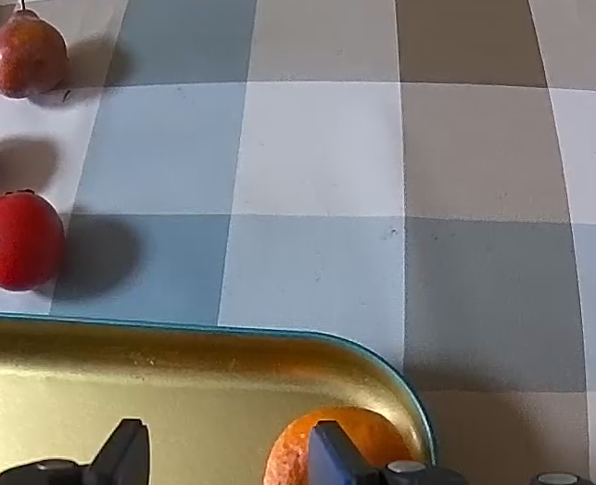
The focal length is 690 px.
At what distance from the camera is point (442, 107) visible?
274mm

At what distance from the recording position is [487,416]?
0.22 m

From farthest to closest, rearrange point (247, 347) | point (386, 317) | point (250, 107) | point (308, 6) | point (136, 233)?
point (308, 6)
point (250, 107)
point (136, 233)
point (386, 317)
point (247, 347)

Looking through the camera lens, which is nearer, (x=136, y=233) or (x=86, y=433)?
(x=86, y=433)

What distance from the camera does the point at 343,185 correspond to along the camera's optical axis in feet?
0.85

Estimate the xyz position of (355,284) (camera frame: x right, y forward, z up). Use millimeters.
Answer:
(20, 241, -14)

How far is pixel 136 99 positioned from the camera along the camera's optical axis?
0.29 m

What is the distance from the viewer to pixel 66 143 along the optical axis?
0.918ft

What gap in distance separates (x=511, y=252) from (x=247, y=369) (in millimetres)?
103

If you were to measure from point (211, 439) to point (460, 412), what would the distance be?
82 mm

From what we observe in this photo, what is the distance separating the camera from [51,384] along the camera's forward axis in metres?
0.23

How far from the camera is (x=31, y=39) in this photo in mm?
271

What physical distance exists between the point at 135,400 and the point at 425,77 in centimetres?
17.3

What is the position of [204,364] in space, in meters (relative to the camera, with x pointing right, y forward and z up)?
(-0.030, 0.221, -0.040)

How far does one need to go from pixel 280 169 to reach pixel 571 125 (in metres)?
0.12

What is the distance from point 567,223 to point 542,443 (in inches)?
3.27

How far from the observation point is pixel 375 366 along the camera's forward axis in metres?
0.20

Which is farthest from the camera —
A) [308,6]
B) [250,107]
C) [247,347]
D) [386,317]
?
[308,6]

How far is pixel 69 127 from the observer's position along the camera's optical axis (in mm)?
284

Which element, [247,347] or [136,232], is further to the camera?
[136,232]

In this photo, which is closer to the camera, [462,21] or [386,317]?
[386,317]

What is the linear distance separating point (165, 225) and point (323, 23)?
4.67 inches

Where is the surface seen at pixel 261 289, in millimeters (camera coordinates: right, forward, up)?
(-13, 243, -17)
